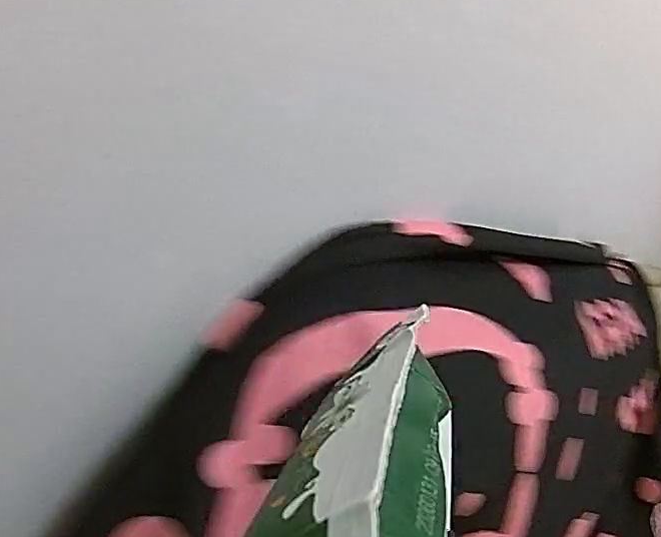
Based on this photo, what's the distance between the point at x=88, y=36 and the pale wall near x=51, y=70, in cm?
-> 2.2 centimetres
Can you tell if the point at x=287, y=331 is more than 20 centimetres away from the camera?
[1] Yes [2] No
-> 1
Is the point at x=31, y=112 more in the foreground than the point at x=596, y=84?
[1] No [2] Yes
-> 2
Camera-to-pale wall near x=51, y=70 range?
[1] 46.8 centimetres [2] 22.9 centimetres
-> 2
